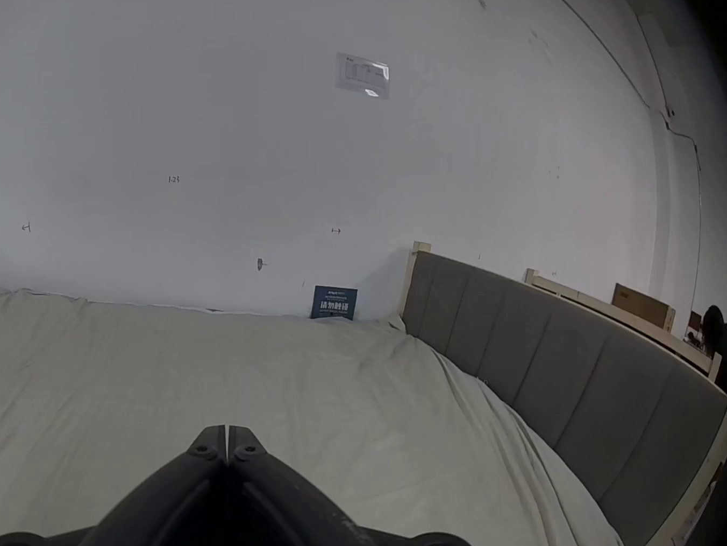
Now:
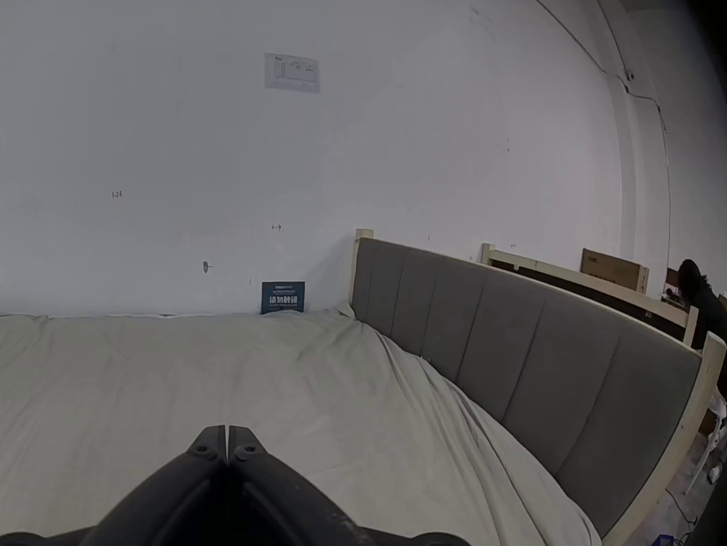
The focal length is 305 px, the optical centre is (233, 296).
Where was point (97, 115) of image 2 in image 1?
[158, 95]
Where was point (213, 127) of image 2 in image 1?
[280, 121]
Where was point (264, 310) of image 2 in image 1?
[314, 315]
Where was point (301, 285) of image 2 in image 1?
[353, 292]
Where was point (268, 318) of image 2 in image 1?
[319, 323]
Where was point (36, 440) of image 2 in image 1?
[83, 440]
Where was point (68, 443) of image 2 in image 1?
[122, 448]
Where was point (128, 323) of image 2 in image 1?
[175, 315]
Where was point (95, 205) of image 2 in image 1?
[149, 189]
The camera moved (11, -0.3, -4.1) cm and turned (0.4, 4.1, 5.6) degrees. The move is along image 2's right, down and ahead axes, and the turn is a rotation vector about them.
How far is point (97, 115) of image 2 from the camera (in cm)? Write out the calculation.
Same point in image 1: (158, 95)
Lens distortion: too large to triangulate
Depth by eye ≈ 96.5 cm
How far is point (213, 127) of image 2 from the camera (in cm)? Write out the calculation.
Same point in image 1: (280, 121)
Lens distortion: too large to triangulate
Depth by eye ≈ 102.4 cm
